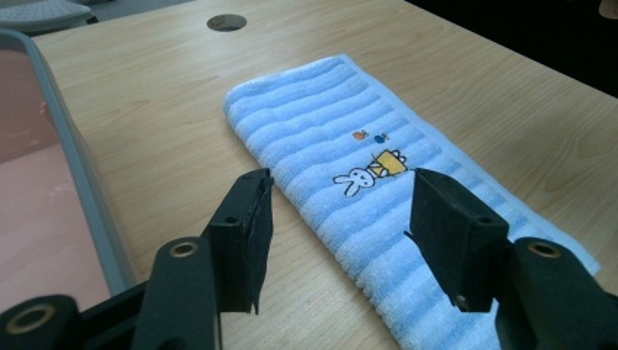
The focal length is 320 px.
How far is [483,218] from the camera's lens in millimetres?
71

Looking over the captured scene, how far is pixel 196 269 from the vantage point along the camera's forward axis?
0.204 ft

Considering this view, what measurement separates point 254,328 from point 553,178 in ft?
0.814

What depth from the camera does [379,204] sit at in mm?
207

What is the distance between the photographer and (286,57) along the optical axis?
1.139ft

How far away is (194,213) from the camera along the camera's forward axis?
0.216 m

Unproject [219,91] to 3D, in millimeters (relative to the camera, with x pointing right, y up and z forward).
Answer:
(-87, 81, 304)

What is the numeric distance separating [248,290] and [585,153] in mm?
318

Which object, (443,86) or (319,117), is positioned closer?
(319,117)

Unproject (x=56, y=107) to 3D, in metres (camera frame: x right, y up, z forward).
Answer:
(-0.120, 0.032, 0.149)

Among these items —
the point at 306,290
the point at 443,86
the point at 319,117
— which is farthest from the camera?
the point at 443,86

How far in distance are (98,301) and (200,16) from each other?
35.8cm

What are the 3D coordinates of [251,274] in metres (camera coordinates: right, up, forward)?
(-0.014, -0.024, 0.075)

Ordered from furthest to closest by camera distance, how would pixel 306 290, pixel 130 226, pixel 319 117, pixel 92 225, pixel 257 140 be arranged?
pixel 319 117 → pixel 257 140 → pixel 130 226 → pixel 306 290 → pixel 92 225

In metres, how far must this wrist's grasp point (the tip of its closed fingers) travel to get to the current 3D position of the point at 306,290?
0.094

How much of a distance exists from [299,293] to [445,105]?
22.4cm

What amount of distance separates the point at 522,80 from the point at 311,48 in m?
0.231

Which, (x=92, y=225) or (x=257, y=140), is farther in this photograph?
(x=257, y=140)

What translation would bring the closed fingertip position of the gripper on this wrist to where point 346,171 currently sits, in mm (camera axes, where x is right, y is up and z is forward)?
(16, 10, 111)

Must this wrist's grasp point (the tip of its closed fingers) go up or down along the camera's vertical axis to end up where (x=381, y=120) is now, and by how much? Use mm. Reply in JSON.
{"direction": "up", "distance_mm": 52}

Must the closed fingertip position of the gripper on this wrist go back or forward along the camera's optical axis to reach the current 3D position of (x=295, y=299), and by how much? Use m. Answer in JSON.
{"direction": "forward", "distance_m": 0.068}

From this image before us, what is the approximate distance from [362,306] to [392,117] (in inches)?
5.94

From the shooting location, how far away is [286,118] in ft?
0.834

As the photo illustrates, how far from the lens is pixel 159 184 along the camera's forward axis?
23.1 cm

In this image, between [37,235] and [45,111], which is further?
[45,111]

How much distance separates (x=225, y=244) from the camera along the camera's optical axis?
71 millimetres

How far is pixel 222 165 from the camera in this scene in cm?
24.4
